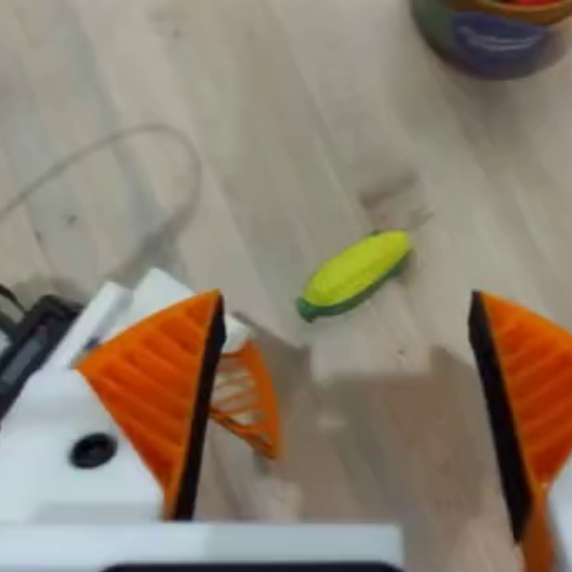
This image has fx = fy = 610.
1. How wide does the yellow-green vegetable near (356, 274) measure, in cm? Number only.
3.6
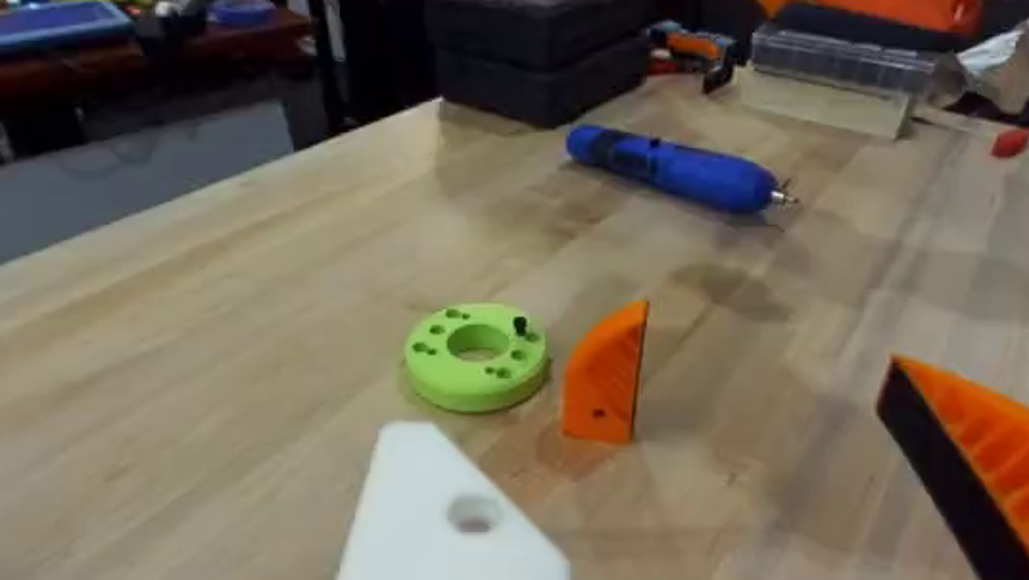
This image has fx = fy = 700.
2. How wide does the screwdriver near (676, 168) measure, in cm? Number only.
4.5
